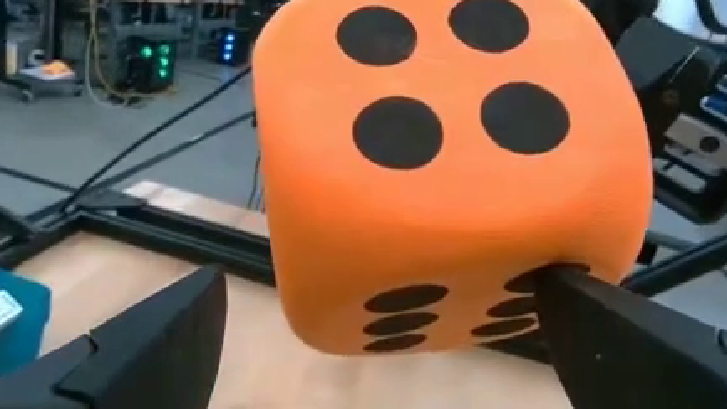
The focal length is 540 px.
Say how far the point at (223, 369) is from the point at (637, 220). (in cm) Just the number. 40.1
Seen from the camera, which is farther off, the point at (317, 54) or the point at (223, 369)? point at (223, 369)
Determine whether the point at (22, 274) is located at a distance greater than 82 cm from the camera. Return a boolean. false
The point at (458, 223) and the point at (56, 109): which one is nearer to the camera? point at (458, 223)
